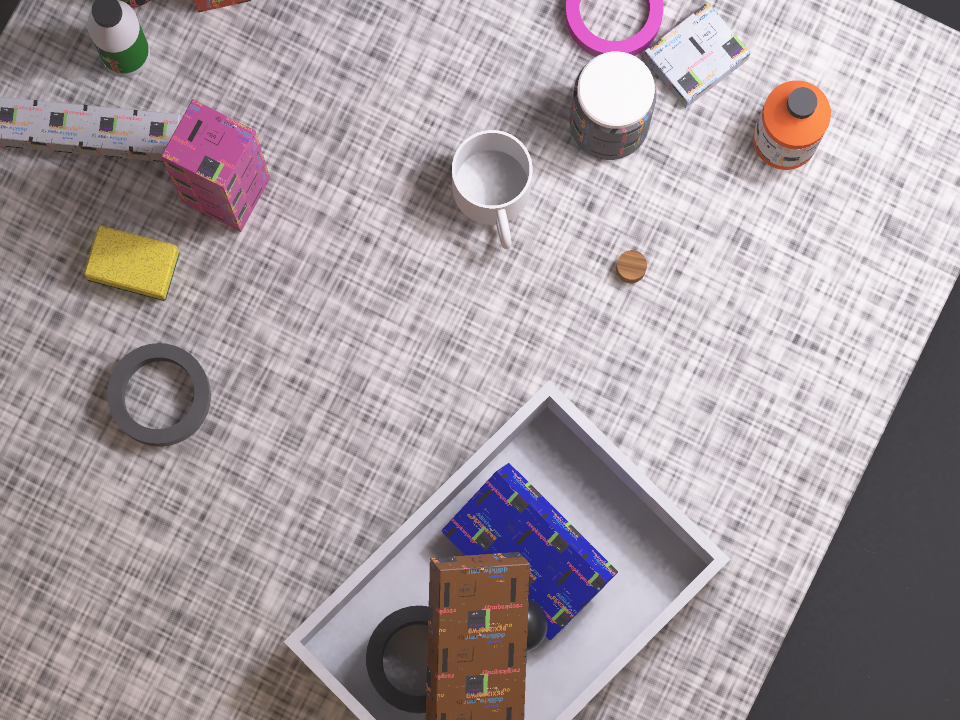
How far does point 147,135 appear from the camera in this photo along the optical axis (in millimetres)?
2781

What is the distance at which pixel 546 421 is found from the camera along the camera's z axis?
2767 millimetres

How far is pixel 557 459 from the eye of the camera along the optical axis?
108.66 inches

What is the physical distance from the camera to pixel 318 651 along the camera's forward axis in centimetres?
272.5

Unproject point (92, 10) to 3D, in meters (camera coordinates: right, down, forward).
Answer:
(-0.395, -0.356, 2.680)

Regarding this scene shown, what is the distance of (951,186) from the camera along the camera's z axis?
2.815 metres

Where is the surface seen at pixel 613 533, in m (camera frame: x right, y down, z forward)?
(0.140, 0.181, 2.747)

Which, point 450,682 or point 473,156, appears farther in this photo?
point 473,156

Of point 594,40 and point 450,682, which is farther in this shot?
point 594,40

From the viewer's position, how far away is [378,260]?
2.798 meters

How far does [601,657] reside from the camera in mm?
2725

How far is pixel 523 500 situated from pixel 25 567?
1.732 feet

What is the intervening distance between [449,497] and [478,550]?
2.45 inches

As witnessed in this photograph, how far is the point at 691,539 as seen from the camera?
2.690 metres

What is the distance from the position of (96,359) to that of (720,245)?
0.673m

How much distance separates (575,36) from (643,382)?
14.97 inches

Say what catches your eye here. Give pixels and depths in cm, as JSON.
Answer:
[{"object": "sponge", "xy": [131, 263], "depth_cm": 276.4}, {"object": "mug", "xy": [492, 179], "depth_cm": 281.0}]
